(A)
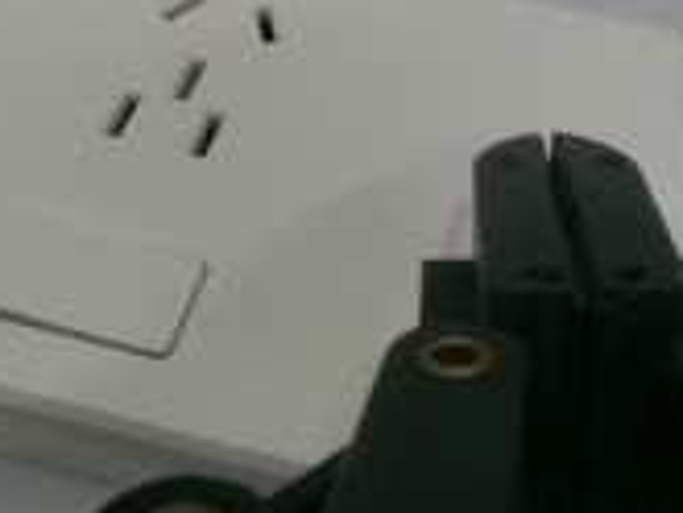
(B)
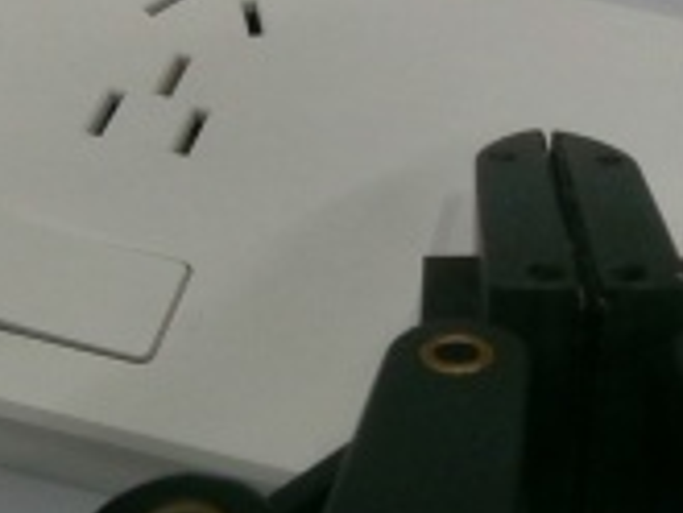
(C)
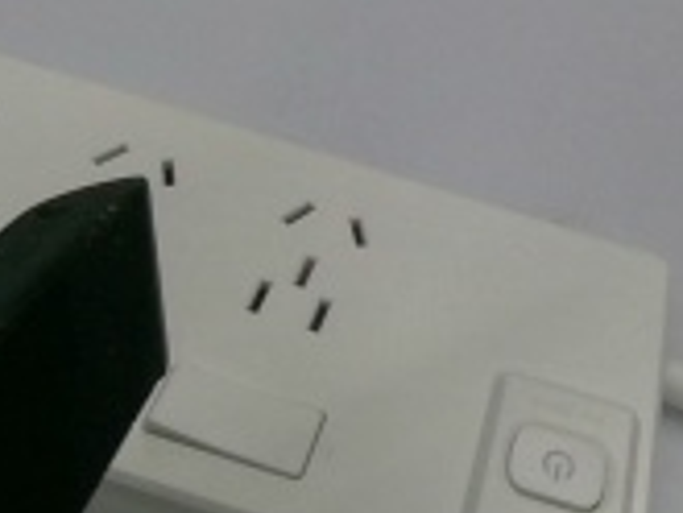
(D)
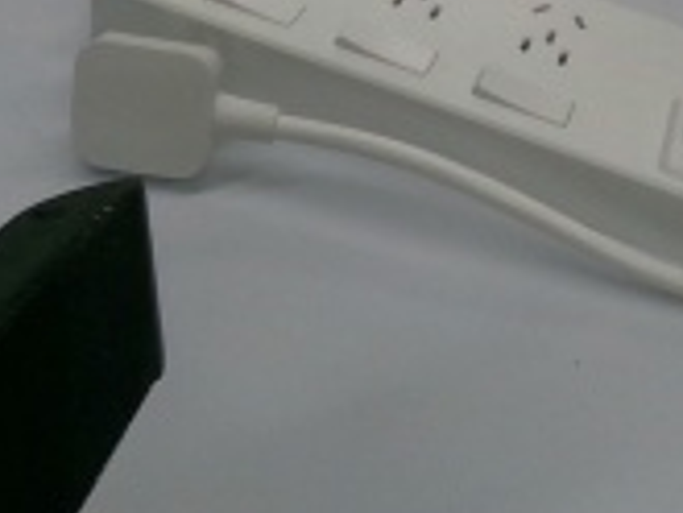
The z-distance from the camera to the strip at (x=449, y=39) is 27.3 cm.
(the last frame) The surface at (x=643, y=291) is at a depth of 24.8 cm.
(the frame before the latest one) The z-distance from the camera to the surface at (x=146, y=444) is 16.4 cm.
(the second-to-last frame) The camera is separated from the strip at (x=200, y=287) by 18.4 cm.
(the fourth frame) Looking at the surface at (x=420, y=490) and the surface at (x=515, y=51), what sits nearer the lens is the surface at (x=420, y=490).
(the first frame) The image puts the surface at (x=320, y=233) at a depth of 12.2 cm.
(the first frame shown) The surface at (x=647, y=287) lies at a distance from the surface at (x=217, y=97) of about 7.8 cm.
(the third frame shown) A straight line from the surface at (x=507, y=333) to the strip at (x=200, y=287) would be 6.2 cm long.
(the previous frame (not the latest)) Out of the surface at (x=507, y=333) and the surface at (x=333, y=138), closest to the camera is the surface at (x=507, y=333).
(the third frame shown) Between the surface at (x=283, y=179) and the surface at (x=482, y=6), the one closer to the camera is the surface at (x=283, y=179).
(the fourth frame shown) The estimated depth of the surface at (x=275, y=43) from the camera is 26.2 cm.
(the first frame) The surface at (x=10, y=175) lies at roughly 12.7 cm from the camera.
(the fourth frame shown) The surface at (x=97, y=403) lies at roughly 8.9 cm from the camera.
